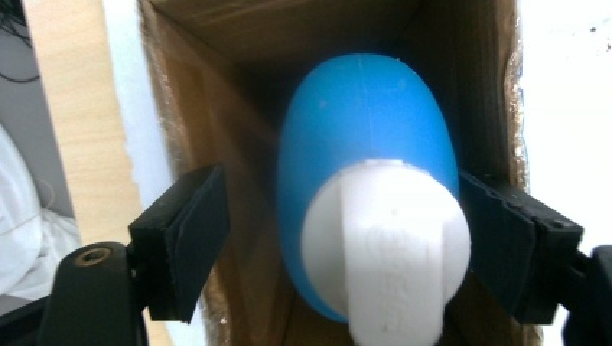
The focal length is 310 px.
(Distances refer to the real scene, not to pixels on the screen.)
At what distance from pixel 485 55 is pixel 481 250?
0.055 metres

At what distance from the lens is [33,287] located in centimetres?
103.8

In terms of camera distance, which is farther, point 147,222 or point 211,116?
point 211,116

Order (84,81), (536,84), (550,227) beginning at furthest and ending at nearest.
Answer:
(84,81), (536,84), (550,227)

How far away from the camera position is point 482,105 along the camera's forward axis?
0.095 m

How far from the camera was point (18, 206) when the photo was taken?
1.005 m

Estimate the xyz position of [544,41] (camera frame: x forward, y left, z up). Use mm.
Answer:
(227, -175, 97)

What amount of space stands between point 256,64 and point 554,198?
0.795 ft

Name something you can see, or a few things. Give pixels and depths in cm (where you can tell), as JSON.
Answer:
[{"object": "white cap", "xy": [386, 245]}, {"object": "bottle", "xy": [361, 123]}, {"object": "box", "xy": [217, 87], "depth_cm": 12.7}]

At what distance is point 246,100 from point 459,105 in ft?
0.328

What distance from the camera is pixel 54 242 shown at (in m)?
1.018

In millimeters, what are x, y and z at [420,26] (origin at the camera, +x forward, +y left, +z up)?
(127, -47, 60)

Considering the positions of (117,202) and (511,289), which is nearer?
(511,289)

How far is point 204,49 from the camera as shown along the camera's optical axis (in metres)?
0.119

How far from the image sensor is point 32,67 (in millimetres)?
1006

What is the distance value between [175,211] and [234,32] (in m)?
0.076

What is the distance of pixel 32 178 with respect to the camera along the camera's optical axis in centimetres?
104.7

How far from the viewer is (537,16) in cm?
22.6
